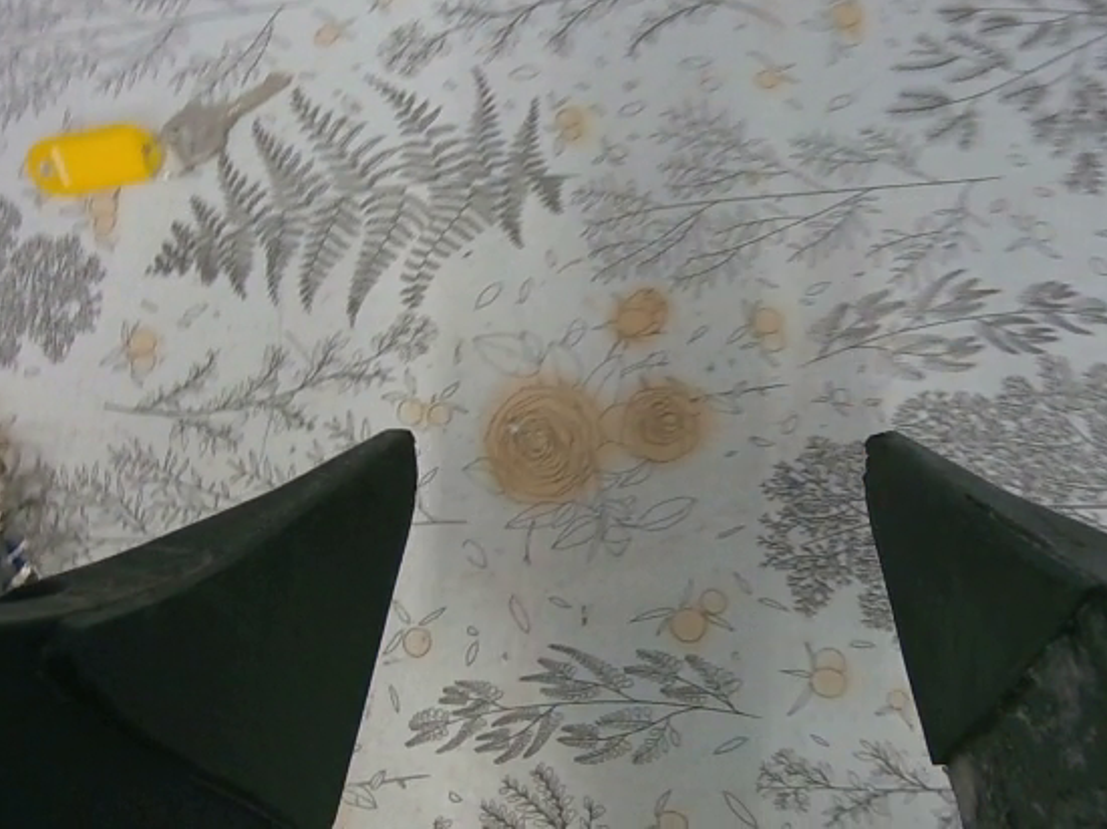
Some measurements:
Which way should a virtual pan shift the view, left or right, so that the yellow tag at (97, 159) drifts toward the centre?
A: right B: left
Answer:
B
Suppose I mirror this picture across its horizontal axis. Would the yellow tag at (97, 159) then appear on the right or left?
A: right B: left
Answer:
B
